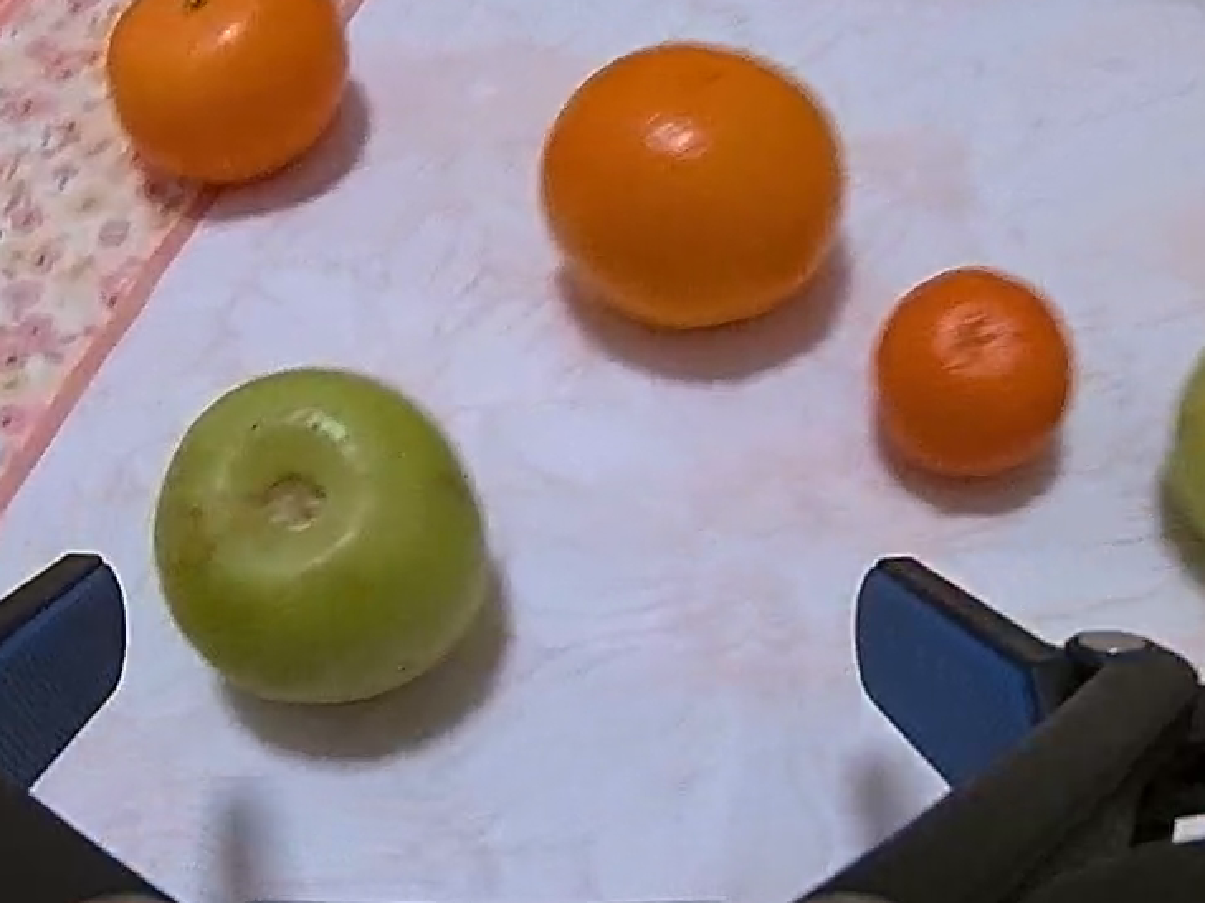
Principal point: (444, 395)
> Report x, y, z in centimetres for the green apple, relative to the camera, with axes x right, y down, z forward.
(-2.3, 3.6, 17.4)
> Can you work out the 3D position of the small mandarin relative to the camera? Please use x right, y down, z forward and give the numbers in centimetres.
(8.3, 1.5, 19.8)
